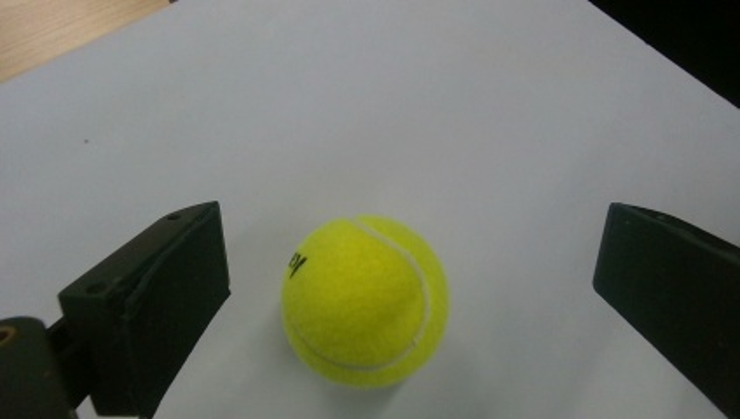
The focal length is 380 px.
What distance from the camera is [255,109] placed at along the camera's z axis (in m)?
0.214

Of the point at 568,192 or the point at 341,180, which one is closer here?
the point at 341,180

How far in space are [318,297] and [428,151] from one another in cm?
13.4

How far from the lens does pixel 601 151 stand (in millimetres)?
261

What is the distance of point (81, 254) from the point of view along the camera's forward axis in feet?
0.547

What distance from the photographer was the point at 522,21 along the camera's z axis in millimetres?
294

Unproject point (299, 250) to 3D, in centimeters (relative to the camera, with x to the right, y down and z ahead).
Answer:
(-2.7, 1.5, 14.4)

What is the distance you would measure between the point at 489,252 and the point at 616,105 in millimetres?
170

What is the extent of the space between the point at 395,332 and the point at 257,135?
0.450ft

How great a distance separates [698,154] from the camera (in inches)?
11.04

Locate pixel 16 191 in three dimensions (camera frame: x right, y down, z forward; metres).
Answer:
(-0.161, -0.008, 0.171)

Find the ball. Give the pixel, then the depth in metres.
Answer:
(363, 302), 0.120 metres

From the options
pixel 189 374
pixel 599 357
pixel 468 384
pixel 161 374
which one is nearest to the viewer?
pixel 161 374

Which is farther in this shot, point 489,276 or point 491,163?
point 491,163

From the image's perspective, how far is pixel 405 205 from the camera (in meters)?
0.212

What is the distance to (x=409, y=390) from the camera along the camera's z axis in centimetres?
17.5

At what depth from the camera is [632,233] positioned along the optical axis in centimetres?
8.3

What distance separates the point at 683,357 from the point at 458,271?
13.1 cm
